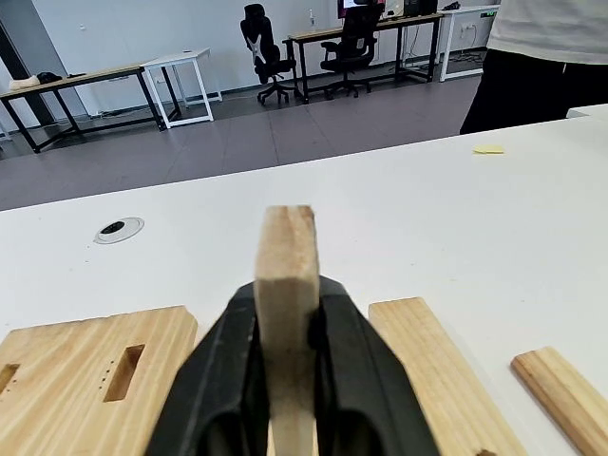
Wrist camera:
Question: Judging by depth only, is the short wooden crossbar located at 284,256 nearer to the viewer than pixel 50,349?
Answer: Yes.

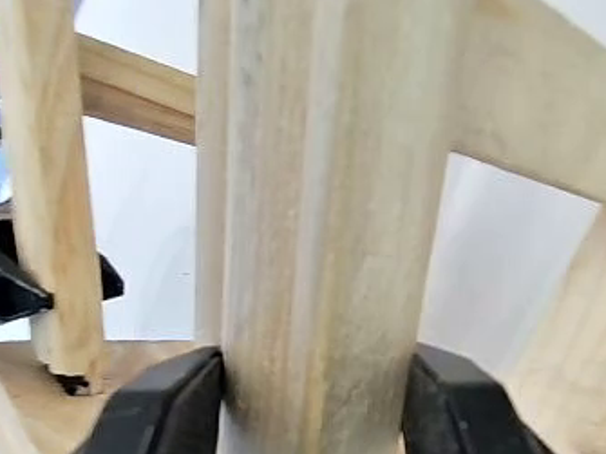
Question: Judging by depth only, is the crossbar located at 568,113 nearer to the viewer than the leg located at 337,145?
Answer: No.

